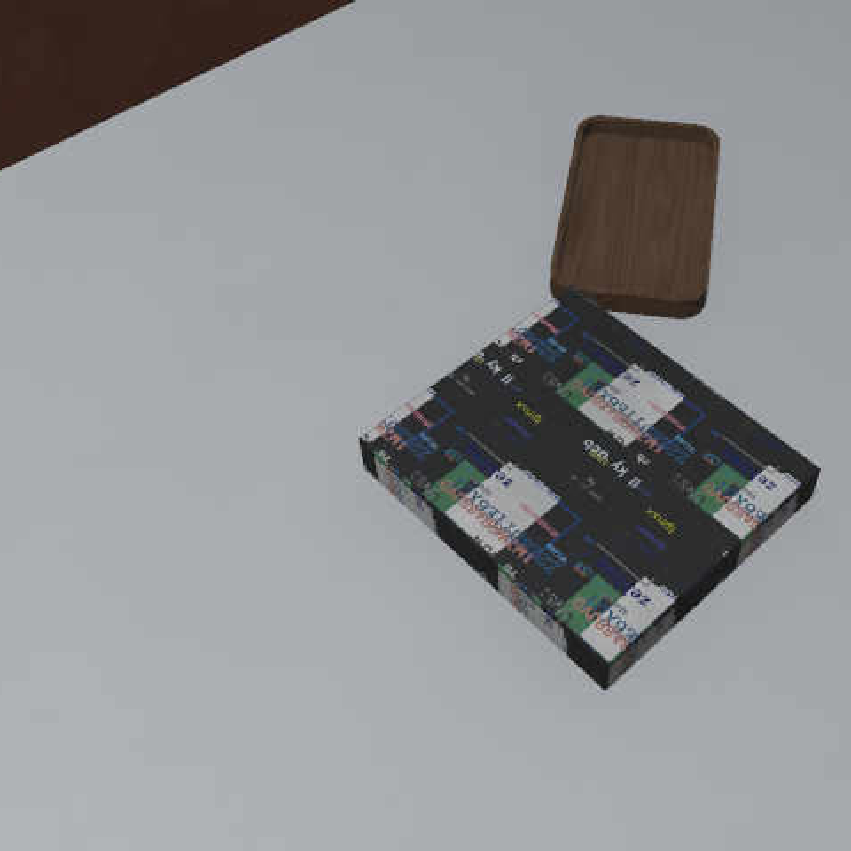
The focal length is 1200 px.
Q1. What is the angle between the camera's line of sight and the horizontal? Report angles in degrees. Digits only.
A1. 53

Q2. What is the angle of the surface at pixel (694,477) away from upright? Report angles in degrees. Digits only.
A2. 90

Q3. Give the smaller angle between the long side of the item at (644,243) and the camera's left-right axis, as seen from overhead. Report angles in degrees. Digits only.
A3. 79

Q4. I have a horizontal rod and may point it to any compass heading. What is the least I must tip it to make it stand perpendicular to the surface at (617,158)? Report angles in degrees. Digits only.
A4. 90

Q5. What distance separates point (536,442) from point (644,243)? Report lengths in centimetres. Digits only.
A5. 16.5

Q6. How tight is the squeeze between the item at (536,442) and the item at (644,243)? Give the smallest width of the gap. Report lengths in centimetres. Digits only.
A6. 0.8

